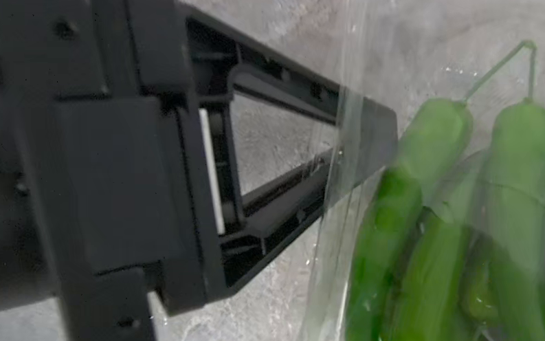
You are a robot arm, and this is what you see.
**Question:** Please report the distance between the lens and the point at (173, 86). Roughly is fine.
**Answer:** The camera sees the point at (173, 86) at a depth of 98 mm.

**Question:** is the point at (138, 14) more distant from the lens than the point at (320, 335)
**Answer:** nope

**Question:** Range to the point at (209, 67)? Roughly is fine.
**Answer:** The range from the camera to the point at (209, 67) is 122 mm.

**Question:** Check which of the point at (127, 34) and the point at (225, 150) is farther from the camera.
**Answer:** Of the point at (127, 34) and the point at (225, 150), the camera is farther from the point at (225, 150).

